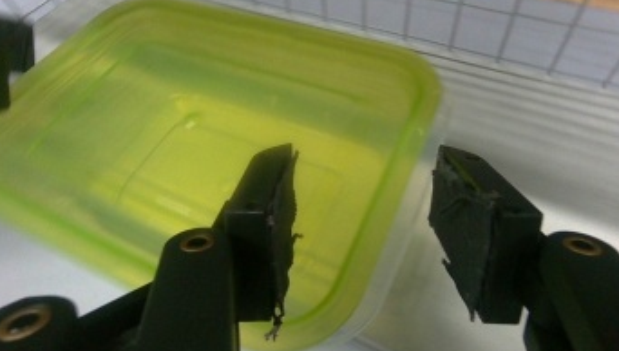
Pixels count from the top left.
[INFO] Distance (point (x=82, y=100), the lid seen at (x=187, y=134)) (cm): 7.0
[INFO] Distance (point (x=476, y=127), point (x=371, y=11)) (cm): 9.3
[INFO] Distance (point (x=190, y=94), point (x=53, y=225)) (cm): 8.6
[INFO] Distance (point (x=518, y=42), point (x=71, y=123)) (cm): 23.6
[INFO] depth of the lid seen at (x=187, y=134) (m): 0.196
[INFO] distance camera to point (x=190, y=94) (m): 0.206
